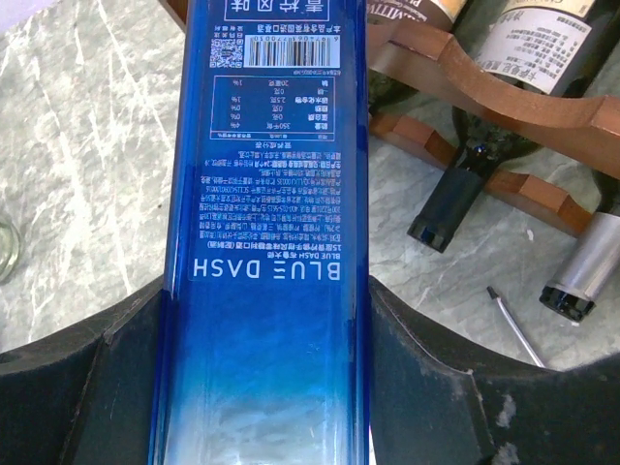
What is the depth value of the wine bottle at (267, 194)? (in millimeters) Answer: 123mm
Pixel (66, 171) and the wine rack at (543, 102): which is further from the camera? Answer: pixel (66, 171)
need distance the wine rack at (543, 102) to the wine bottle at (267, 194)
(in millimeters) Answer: 155mm
